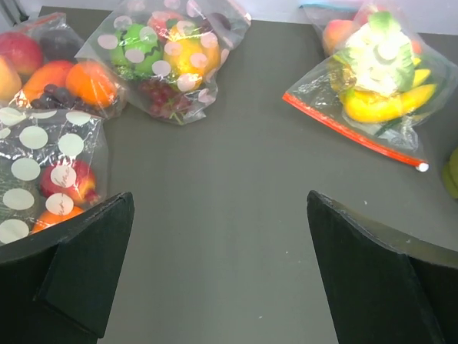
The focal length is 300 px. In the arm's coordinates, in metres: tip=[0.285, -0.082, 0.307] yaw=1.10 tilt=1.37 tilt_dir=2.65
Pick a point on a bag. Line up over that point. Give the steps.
Bag: pixel (166, 40)
Where the gripper would land: (197, 277)
Error right in the image ≈ -0.062 m
Error up in the image ≈ 0.307 m
Image right, in the arm's axes = (cos(yaw), sin(yaw)) = (cos(1.10), sin(1.10)) = (0.454, 0.891)
Image up, in the arm's axes = (-sin(yaw), cos(yaw)) = (-0.891, 0.454)
Move = error right × image right + error up × image up = -0.062 × (0.454, 0.891) + 0.307 × (-0.891, 0.454) = (-0.302, 0.084) m
Goal = tip + move = (0.285, -0.082) + (-0.302, 0.084) = (-0.017, 0.002) m
Length of the move = √((-0.302)² + 0.084²) = 0.313 m
Lined up before the move (within 0.02 m)? 0.313 ≥ 0.02, so no
